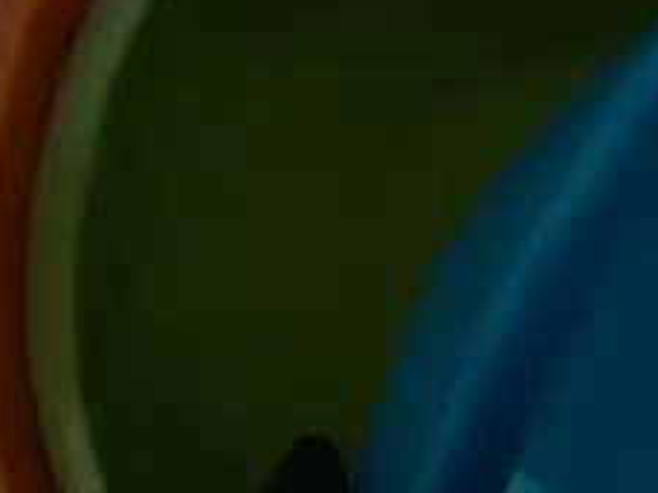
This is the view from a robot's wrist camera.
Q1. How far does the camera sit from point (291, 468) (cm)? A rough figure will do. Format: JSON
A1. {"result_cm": 9}

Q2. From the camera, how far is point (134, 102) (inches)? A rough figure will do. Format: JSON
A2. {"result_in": 5}

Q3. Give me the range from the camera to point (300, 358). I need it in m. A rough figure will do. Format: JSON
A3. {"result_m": 0.15}

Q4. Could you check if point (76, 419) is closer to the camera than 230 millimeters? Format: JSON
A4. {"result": true}

